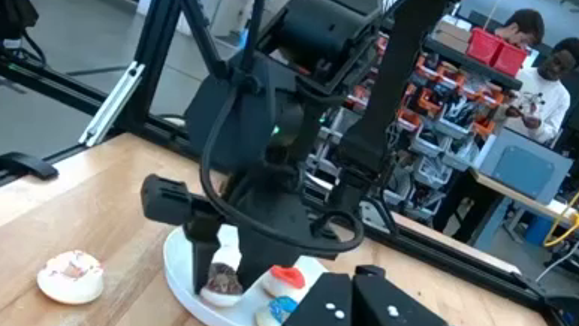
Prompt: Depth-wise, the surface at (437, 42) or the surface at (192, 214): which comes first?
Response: Comparing the surface at (437, 42) and the surface at (192, 214), the smaller distance from the camera belongs to the surface at (192, 214).

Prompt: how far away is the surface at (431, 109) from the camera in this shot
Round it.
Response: The image puts the surface at (431, 109) at a depth of 219 centimetres.

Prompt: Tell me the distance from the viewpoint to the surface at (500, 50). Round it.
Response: The estimated depth of the surface at (500, 50) from the camera is 211 centimetres.

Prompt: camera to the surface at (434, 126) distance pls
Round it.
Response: In camera coordinates, the surface at (434, 126) has a depth of 219 centimetres.

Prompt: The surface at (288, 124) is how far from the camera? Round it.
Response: Relative to the camera, the surface at (288, 124) sits at a depth of 33 centimetres.

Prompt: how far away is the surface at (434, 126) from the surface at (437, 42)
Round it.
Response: The 3D distance between the surface at (437, 42) and the surface at (434, 126) comes to 36 centimetres.

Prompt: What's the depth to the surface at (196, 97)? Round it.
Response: From the lens, the surface at (196, 97) is about 32 centimetres away.

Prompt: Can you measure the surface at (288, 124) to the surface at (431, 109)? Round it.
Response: distance from the surface at (288, 124) to the surface at (431, 109) is roughly 198 centimetres

